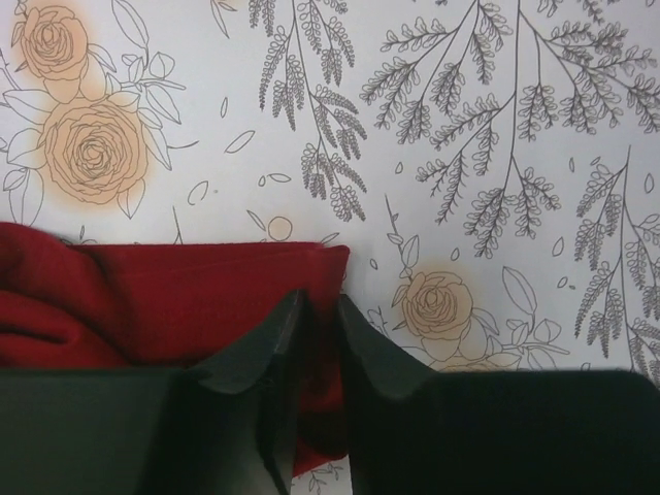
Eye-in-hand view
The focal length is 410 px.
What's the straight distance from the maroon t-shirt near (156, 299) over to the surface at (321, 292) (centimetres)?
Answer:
6.2 cm
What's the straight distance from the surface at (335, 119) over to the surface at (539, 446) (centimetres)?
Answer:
13.1 cm
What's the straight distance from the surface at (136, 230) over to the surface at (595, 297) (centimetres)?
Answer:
17.4 cm
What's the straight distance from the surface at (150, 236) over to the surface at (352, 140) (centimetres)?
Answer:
8.5 cm
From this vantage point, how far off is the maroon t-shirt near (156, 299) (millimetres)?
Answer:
151 mm
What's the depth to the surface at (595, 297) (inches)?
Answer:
5.8 in
